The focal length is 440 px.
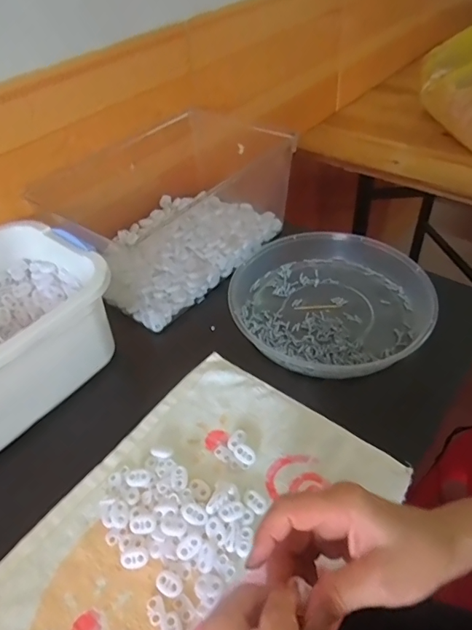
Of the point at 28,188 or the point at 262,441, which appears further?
the point at 28,188

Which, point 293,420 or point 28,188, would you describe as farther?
point 28,188

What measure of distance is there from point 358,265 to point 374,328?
114 mm

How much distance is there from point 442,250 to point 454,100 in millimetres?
819

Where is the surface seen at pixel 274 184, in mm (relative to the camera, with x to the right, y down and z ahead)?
(57, -193, 657)

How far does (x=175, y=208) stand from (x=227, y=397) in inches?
13.82

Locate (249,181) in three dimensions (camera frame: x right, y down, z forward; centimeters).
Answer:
(2.1, -20.5, 68.1)

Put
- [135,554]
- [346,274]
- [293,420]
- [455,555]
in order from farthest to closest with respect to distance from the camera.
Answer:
[346,274] → [293,420] → [135,554] → [455,555]

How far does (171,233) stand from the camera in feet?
2.117

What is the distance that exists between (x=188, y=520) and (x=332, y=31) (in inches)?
36.49

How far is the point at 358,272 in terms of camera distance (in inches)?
23.56

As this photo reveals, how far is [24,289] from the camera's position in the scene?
0.522 meters

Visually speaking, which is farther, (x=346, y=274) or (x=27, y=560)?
(x=346, y=274)

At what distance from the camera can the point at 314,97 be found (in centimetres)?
103.6

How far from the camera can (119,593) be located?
1.126 ft

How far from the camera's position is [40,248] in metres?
0.538

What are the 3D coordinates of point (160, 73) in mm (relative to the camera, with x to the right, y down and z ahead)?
(-113, -362, 664)

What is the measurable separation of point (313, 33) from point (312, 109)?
0.186 m

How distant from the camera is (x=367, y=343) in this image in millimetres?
509

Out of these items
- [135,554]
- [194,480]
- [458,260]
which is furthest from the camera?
[458,260]

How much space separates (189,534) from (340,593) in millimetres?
138

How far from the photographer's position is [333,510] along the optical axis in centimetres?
27.6

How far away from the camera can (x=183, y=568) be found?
1.145 ft
